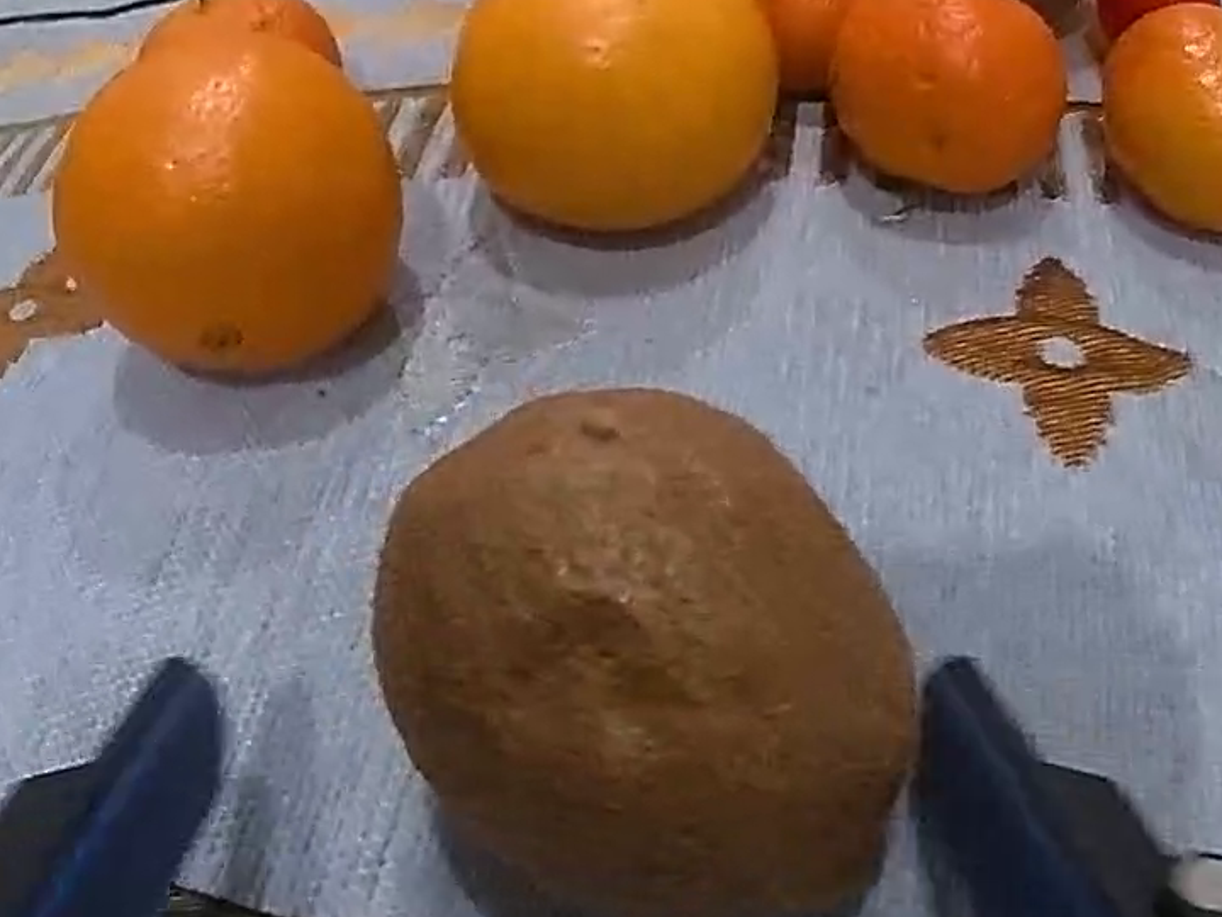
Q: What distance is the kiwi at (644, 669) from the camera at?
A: 0.086 metres
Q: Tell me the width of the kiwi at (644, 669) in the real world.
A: 0.048 metres
